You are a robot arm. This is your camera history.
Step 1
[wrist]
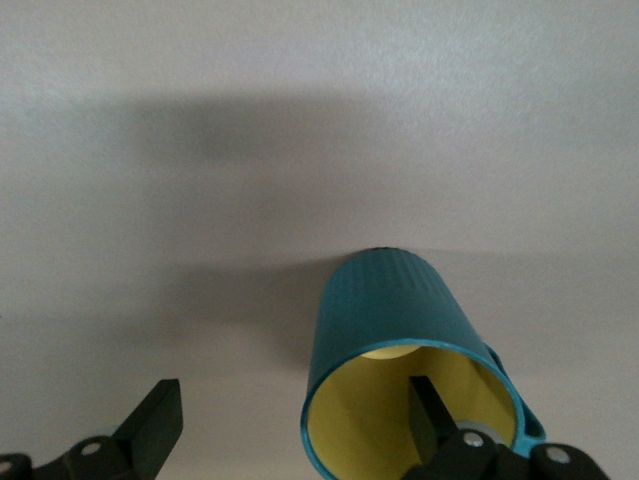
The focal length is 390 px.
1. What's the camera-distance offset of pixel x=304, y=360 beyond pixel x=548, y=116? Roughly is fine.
Along the depth axis, pixel x=304, y=360 lies beyond pixel x=548, y=116 by 0.06 m.
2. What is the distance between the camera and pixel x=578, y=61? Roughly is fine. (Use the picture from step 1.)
The camera's distance to pixel x=578, y=61 comes out to 0.18 m.
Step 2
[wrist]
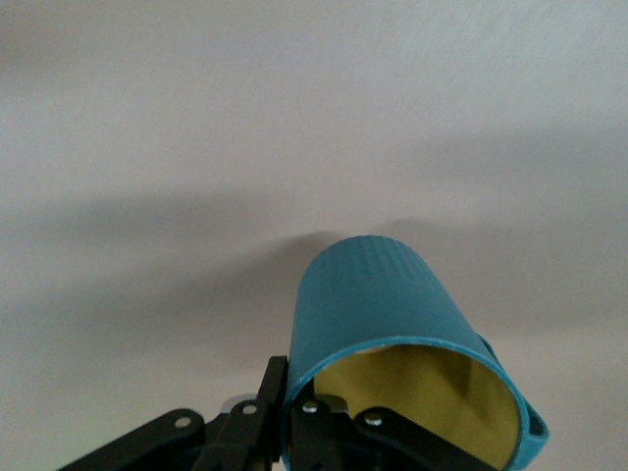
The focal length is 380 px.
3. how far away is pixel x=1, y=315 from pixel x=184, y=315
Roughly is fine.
Straight-line distance, pixel x=184, y=315 to pixel x=1, y=315: 0.15 m.
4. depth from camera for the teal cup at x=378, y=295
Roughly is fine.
The distance between the lens and the teal cup at x=378, y=295 is 0.14 m.
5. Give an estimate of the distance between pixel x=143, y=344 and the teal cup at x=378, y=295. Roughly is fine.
Pixel x=143, y=344 and the teal cup at x=378, y=295 are 0.25 m apart.
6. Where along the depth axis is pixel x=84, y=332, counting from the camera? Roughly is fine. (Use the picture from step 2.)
In camera coordinates, pixel x=84, y=332 has a depth of 0.31 m.
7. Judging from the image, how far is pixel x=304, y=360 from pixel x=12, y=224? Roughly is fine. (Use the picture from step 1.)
The actual distance between pixel x=304, y=360 and pixel x=12, y=224 is close to 0.20 m.
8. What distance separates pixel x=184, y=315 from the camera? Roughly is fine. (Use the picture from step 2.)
Along the camera's viewing axis, pixel x=184, y=315 is 0.30 m out.
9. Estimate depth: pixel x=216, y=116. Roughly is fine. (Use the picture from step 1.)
Pixel x=216, y=116 lies at roughly 0.20 m from the camera.
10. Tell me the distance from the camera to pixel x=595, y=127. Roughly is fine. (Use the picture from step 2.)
The camera is separated from pixel x=595, y=127 by 0.25 m.
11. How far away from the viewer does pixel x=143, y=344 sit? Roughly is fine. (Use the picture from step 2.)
The range from the camera to pixel x=143, y=344 is 0.31 m.
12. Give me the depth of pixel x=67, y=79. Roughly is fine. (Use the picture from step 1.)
Pixel x=67, y=79 appears at a camera distance of 0.20 m.
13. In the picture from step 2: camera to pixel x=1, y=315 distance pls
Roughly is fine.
Seen from the camera, pixel x=1, y=315 lies at a depth of 0.30 m.
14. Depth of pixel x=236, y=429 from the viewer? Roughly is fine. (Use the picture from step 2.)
Pixel x=236, y=429 sits 0.11 m from the camera.
